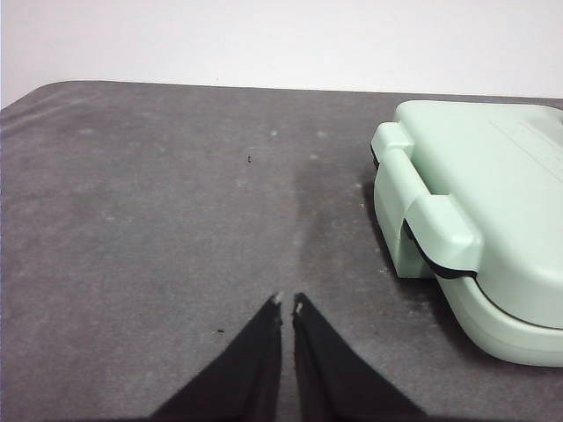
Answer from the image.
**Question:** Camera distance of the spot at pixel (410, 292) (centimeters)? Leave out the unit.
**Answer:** 29.4

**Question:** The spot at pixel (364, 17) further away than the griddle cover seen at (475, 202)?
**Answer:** yes

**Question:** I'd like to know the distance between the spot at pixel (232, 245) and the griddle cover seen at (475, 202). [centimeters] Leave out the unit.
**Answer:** 18.7

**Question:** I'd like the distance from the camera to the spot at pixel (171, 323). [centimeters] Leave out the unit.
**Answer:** 26.3

